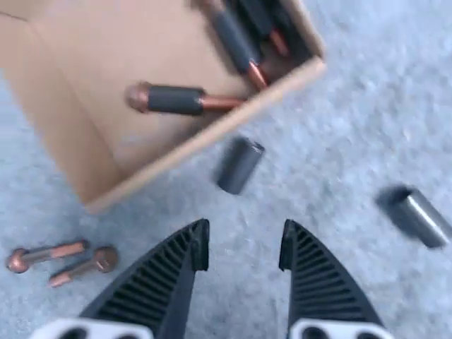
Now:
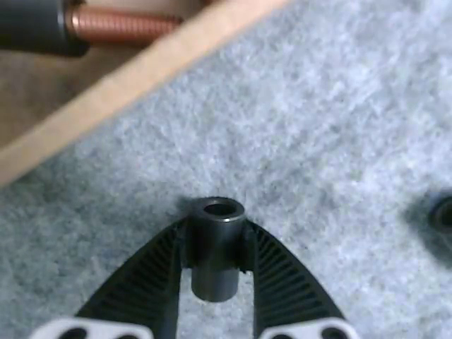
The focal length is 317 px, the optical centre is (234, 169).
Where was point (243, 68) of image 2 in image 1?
[276, 119]
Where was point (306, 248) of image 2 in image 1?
[316, 220]
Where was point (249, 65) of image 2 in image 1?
[279, 117]
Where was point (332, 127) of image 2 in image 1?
[326, 149]
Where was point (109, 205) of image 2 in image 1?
[207, 191]
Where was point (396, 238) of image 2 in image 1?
[372, 215]
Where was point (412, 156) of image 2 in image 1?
[373, 164]
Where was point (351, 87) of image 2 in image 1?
[333, 126]
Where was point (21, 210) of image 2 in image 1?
[162, 193]
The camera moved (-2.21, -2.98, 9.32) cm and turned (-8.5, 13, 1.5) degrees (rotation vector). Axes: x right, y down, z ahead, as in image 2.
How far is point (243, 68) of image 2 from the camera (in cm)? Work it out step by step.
In image 1: (276, 119)
Lens distortion: small
Without the rotation = (276, 119) rotated by (8.5, -13, -1.5) degrees = (202, 69)
Disparity in x = 202 - 243 = -41 px
Pixels from centre = 202 - 234 = -32 px
Depth = (focal length × move right - pixels from centre × move ahead) / disparity = (317 × (-2.21) - (-32) × 9.32) / (-41) = (-700.57 - (-298.24)) / (-41) = -402.33 / (-41) = 9.8 cm
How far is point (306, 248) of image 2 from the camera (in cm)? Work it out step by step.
In image 1: (316, 220)
Lens distortion: small
Without the rotation = (316, 220) rotated by (8.5, -13, -1.5) degrees = (242, 170)
Disparity in y = 170 - 248 = -78 px
Pixels from centre = 170 - 169 = 1 px
Depth = (focal length × move down - pixels from centre × move ahead) / disparity = (317 × (-2.98) - 1 × 9.32) / (-78) = (-944.66 - 9.32) / (-78) = -953.98 / (-78) = 12.2 cm
